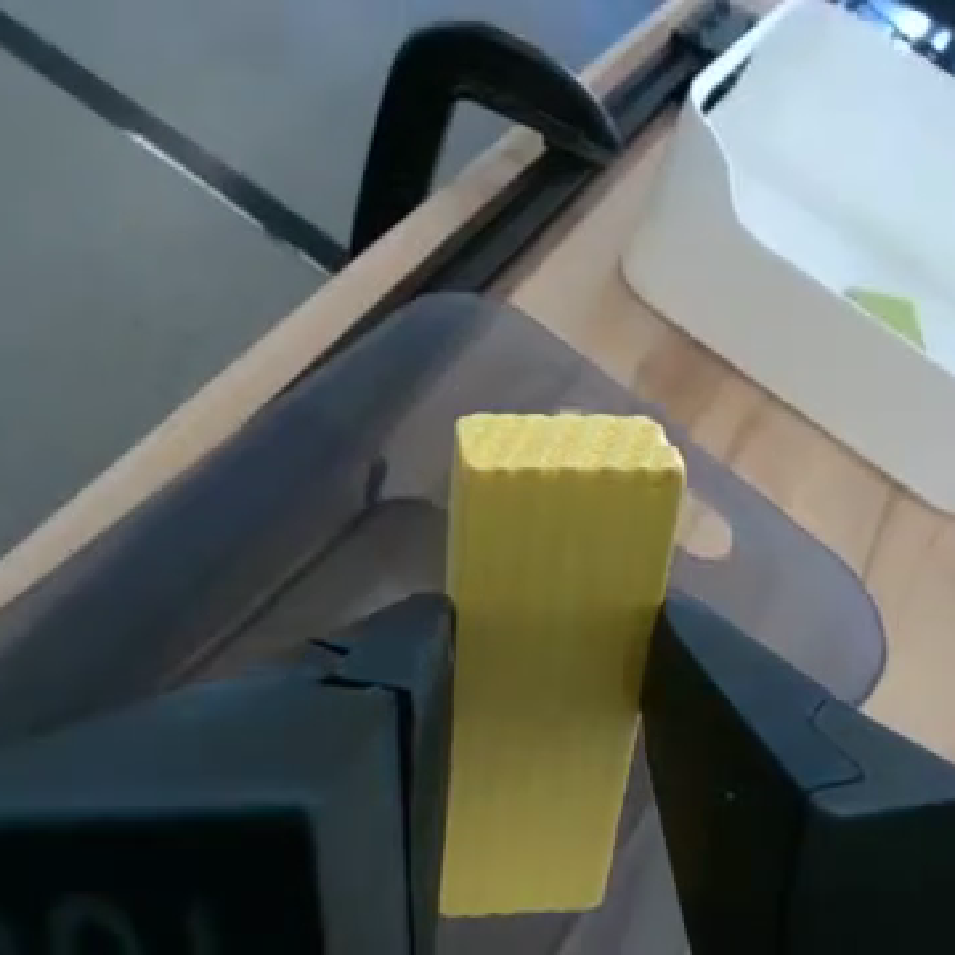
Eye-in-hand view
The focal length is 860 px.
Lining the jaws up with the yellow block at <569, 478> requires a translation of 0.1 centimetres to the right and 2.5 centimetres up.
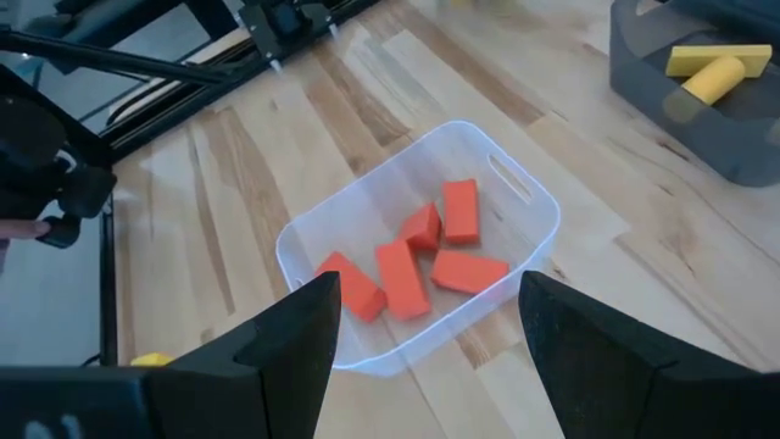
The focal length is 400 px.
Lining the jaws up with the yellow block at <691, 56> requires a translation of 26.5 centimetres to the right and 7.3 centimetres up.
